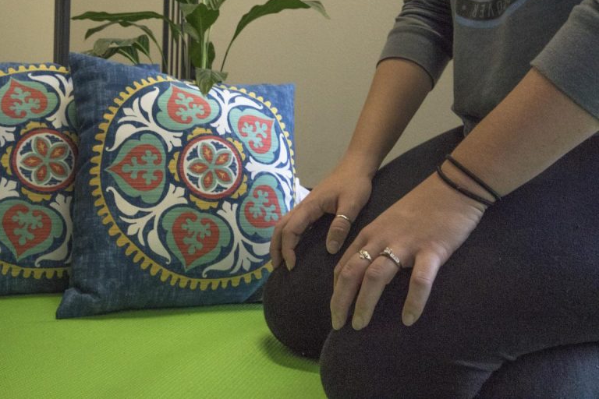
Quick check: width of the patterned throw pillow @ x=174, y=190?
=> about 44 cm
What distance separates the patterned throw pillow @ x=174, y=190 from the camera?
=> about 189 cm
